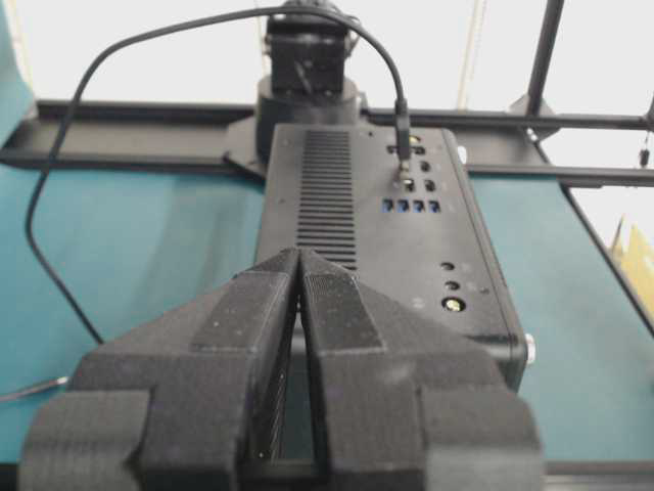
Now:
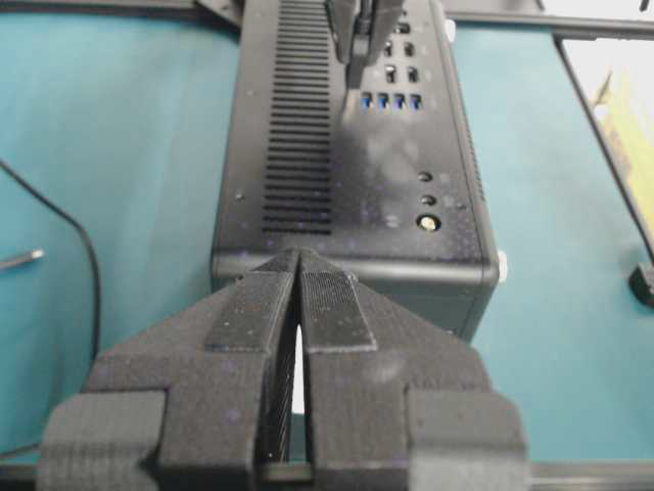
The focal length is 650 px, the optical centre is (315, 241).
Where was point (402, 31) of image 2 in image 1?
[417, 152]
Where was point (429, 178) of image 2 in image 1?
[452, 267]
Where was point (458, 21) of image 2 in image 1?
[471, 172]
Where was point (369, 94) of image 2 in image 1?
[390, 201]
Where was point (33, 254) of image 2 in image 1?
[58, 380]
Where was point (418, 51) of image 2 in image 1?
[433, 168]
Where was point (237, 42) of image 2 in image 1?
[262, 192]
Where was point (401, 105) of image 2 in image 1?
[420, 210]
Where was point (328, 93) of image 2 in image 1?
[352, 200]
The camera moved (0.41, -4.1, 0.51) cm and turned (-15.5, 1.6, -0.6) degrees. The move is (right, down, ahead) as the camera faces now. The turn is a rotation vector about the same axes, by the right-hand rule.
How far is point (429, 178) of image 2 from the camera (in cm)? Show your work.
In image 1: (452, 267)
Lens distortion: small
Corrected for the turn = (452, 267) rotated by (15.5, -1.6, 0.6) degrees = (437, 90)
Parallax in y = 90 - 178 = -88 px
Pixels from centre = 90 - 241 = -151 px
Depth = (focal length × move down - pixels from centre × move ahead) / parallax = (650 × (-4.1) - (-151) × 0.51) / (-88) = (-2665 - (-77.01)) / (-88) = -2587.99 / (-88) = 29.4 cm
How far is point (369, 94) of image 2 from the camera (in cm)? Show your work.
In image 1: (390, 201)
Lens distortion: small
Corrected for the turn = (390, 201) rotated by (15.5, -1.6, 0.6) degrees = (377, 18)
Parallax in y = 18 - 94 = -76 px
Pixels from centre = 18 - 241 = -223 px
Depth = (focal length × move down - pixels from centre × move ahead) / parallax = (650 × (-4.1) - (-223) × 0.51) / (-76) = (-2665 - (-113.73)) / (-76) = -2551.27 / (-76) = 33.6 cm
